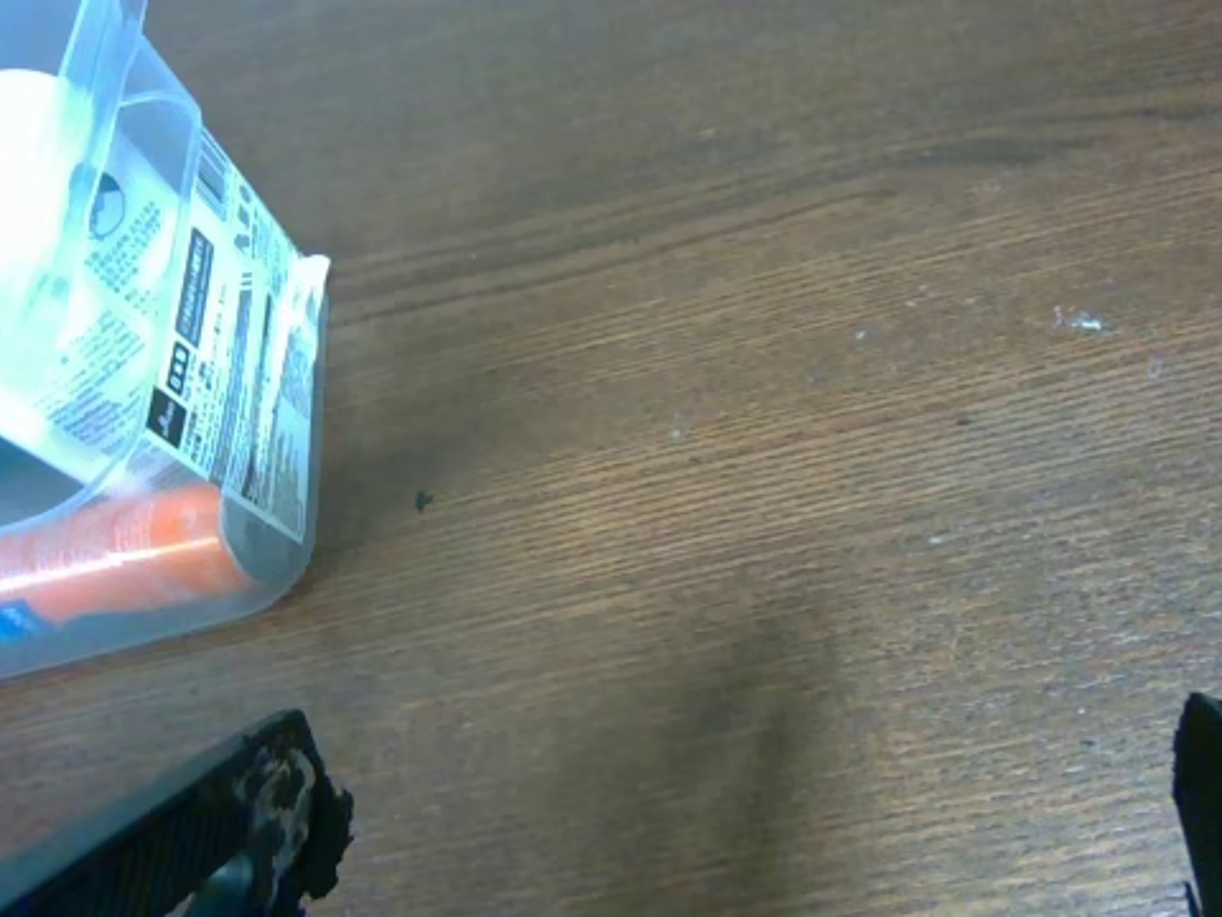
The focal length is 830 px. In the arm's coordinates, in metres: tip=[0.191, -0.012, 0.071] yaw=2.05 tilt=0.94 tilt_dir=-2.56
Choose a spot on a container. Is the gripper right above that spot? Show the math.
Container: pixel (118, 309)
Going straight down, the gripper lands at: (773, 826)
Gap right in the picture ≈ -0.111 m
Gap up in the picture ≈ 0.079 m
Picture right, in the arm's axes = (cos(yaw), sin(yaw)) = (cos(2.05), sin(2.05)) = (-0.461, 0.887)
Picture up, in the arm's axes = (-sin(yaw), cos(yaw)) = (-0.887, -0.461)
Move = gap right × picture right + gap up × picture up = -0.111 × (-0.461, 0.887) + 0.079 × (-0.887, -0.461) = (-0.019, -0.135) m
New position = tip + move = (0.191, -0.012) + (-0.019, -0.135) = (0.172, -0.147) m
Distance to move = √((-0.019)² + (-0.135)²) = 0.136 m
Lined up (within 0.02 m)? 0.136 ≥ 0.02, so no
